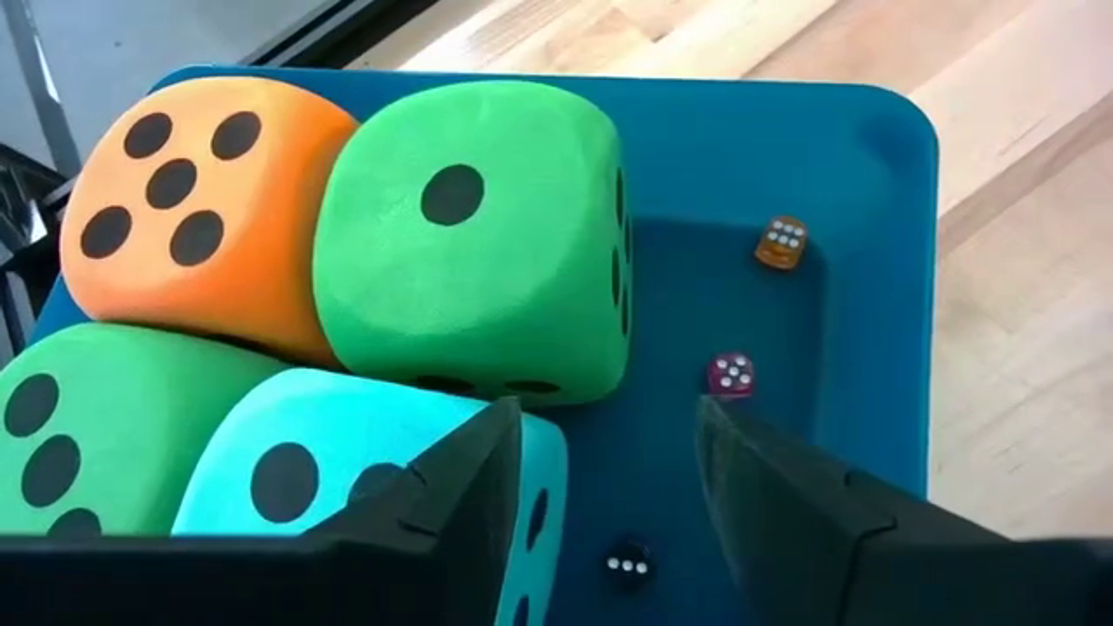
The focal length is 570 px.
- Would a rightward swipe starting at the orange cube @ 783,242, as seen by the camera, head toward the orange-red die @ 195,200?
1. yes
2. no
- 2.
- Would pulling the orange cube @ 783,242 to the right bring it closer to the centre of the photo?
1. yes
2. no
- 2.
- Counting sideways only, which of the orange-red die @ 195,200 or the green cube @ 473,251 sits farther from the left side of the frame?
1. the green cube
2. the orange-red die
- 1.
